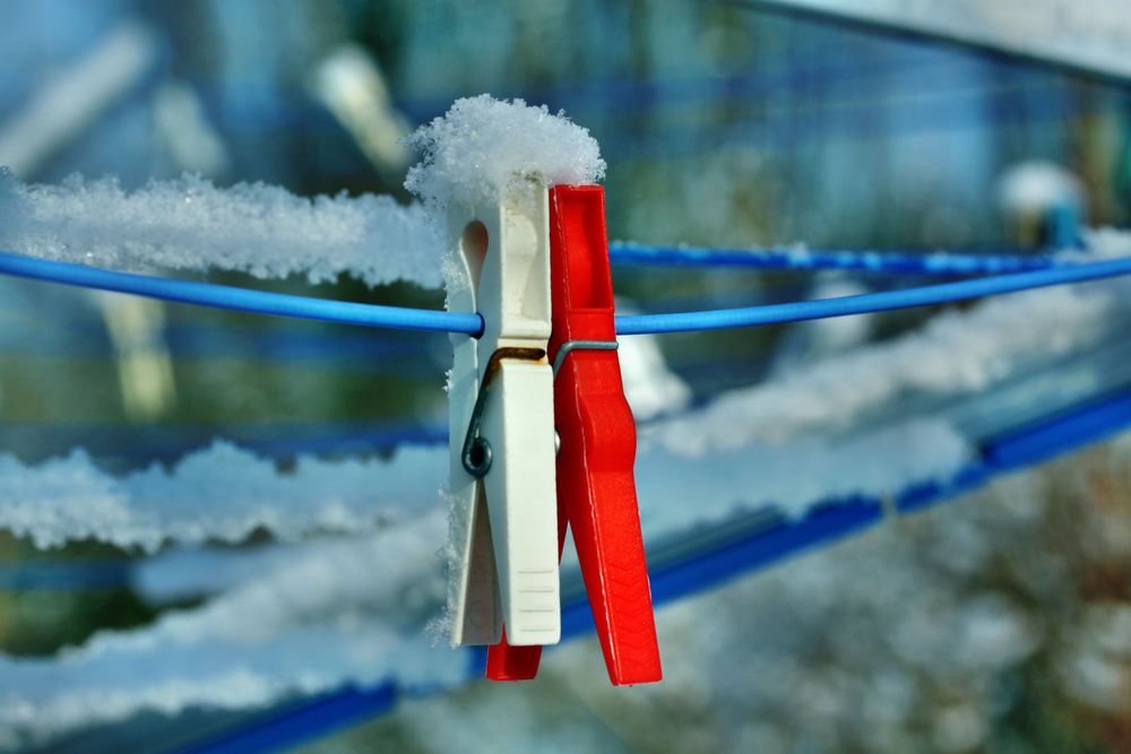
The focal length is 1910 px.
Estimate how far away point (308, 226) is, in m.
0.357
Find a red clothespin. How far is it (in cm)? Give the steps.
Location: (593, 450)
Opposite edges: (576, 185), (616, 684)
Span in the image = sqrt((616 - 576)^2 + (684 - 185)^2) = 501 px
Physical span: about 7.7 cm
Distance = focal length * physical span / span in the image = 1910 * 7.7 / 501 = 29.4 cm
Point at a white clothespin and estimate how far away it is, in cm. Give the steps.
Location: (502, 427)
Opposite edges: (502, 197), (509, 641)
Span in the image = sqrt((509 - 502)^2 + (641 - 197)^2) = 444 px
Physical span: about 6.8 cm
Distance = focal length * physical span / span in the image = 1910 * 6.8 / 444 = 29.3 cm
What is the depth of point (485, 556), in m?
0.297
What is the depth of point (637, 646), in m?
0.285
